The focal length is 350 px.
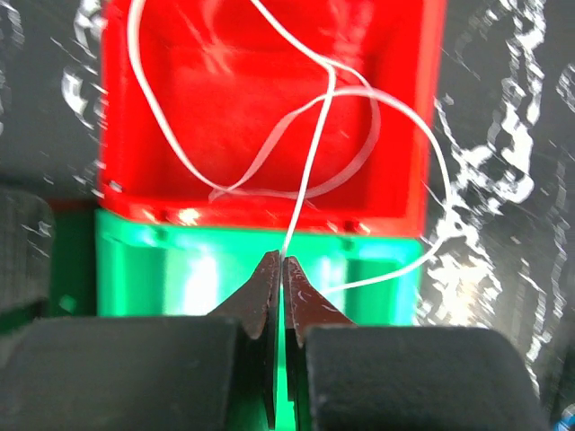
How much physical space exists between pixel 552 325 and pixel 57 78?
0.392 meters

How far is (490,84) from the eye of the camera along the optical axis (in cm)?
23.7

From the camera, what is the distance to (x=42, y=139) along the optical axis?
24.1 cm

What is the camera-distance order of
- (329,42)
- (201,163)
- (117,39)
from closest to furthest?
(117,39) → (329,42) → (201,163)

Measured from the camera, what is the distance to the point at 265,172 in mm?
239

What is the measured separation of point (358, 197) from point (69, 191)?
0.661ft

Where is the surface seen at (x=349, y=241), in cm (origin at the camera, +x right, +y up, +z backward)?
(2.8, -1.1, -16.5)

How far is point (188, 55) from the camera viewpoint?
0.757 ft

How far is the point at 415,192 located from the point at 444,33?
0.140 m

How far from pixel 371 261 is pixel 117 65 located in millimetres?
183

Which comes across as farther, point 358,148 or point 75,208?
point 358,148

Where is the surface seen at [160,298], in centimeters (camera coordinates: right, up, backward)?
(-9.1, -5.6, -24.7)

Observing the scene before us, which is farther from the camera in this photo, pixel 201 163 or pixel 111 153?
pixel 201 163

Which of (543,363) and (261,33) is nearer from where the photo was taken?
(261,33)

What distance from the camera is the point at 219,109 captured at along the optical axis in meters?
0.235

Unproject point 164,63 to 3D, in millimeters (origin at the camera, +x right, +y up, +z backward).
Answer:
(-81, 102, -227)

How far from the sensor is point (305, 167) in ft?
0.781

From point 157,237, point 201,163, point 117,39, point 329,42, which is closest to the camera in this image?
point 157,237

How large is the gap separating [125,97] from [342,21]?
129 millimetres

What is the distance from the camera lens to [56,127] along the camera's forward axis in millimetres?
240

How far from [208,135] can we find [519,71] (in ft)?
0.708

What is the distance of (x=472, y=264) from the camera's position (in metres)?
0.248

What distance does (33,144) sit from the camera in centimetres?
24.1
